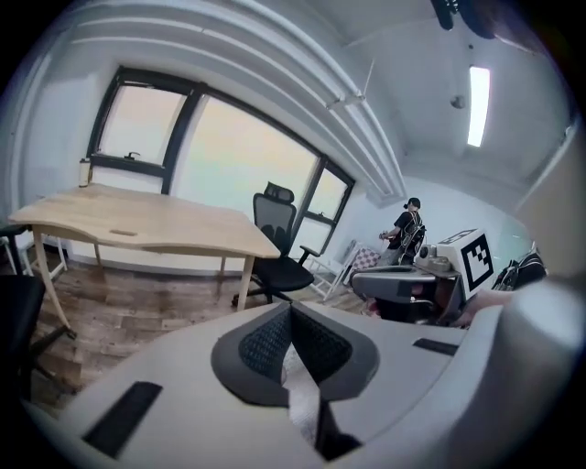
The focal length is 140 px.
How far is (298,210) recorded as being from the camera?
1939mm

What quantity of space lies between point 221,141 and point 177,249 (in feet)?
3.84

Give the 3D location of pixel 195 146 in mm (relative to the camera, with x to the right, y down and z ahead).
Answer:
(-862, -820, 1004)

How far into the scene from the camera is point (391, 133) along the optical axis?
6.026 ft

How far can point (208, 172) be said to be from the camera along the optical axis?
1.17 meters

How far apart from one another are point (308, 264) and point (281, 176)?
1459 millimetres

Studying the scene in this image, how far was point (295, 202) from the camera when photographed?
6.141ft

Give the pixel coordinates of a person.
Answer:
(407, 229)

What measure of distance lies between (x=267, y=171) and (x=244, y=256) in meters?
1.15

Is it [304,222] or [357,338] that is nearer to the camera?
[357,338]

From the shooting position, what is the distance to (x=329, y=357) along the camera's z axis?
6.5 cm

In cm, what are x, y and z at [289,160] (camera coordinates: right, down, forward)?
(0.8, -90.8, 157.5)

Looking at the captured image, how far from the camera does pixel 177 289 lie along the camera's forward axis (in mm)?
951

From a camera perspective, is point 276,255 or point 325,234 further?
point 325,234

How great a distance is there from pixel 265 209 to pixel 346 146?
51.77 inches

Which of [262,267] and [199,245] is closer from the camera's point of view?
[199,245]

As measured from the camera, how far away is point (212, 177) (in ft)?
3.96

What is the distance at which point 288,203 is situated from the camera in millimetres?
1447
